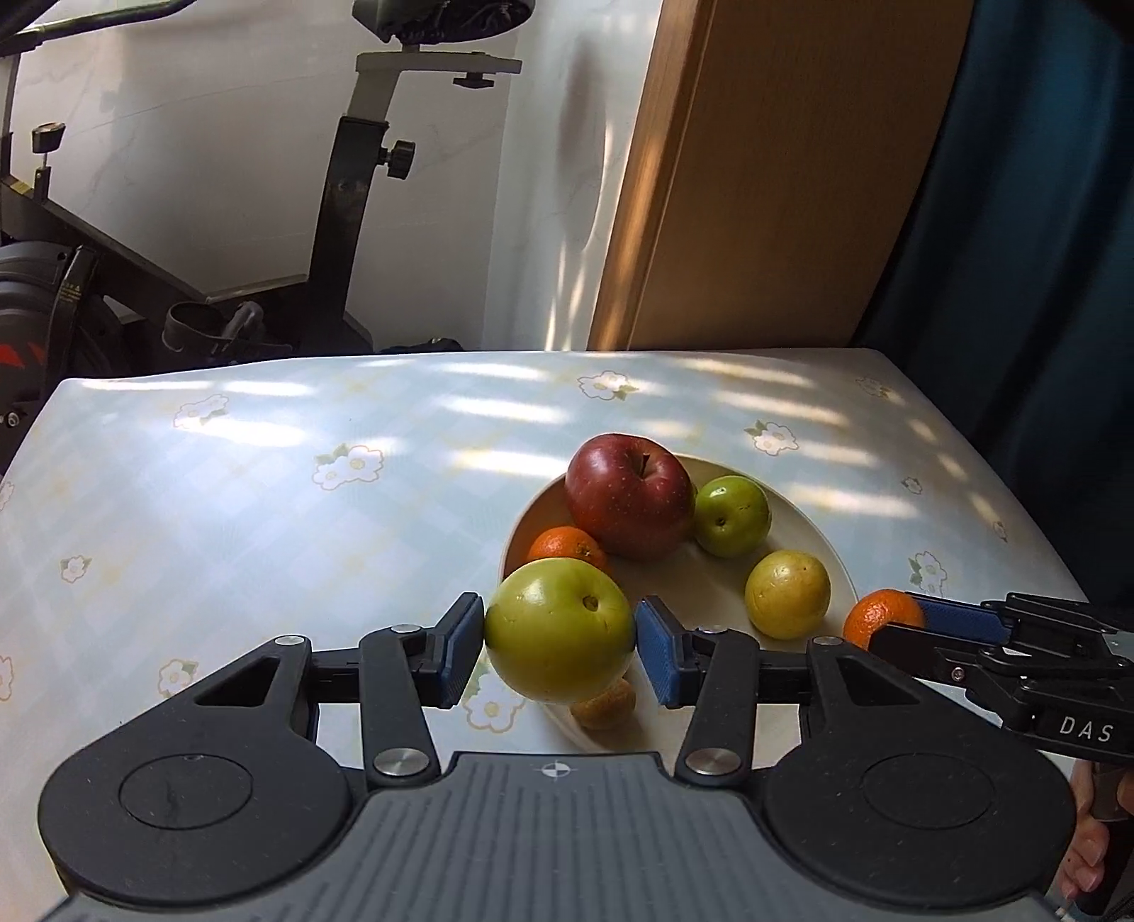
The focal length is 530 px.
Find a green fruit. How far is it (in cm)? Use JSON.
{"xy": [557, 622], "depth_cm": 13.4}
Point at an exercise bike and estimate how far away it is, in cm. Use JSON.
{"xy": [124, 331], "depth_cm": 58.3}
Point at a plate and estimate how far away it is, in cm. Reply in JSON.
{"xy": [702, 590], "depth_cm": 28.0}
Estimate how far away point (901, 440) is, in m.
0.426
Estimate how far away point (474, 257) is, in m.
0.985
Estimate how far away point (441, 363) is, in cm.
39.8
